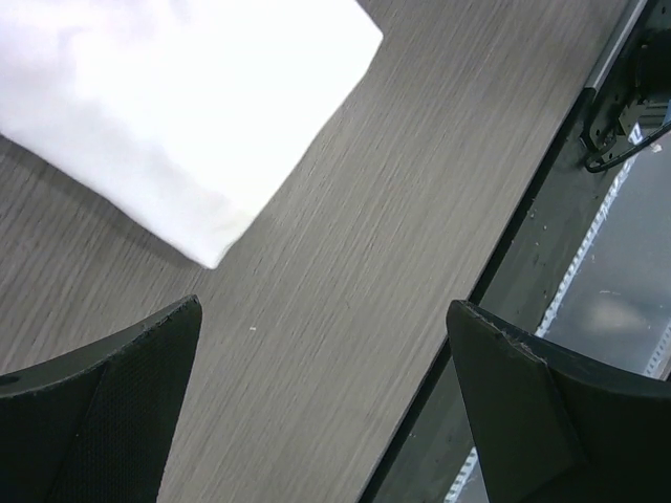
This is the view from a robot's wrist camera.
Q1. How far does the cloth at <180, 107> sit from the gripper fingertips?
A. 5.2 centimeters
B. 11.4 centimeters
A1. B.

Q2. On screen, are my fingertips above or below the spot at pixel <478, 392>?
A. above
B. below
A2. A.

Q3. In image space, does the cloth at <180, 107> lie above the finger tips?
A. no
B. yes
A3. B.

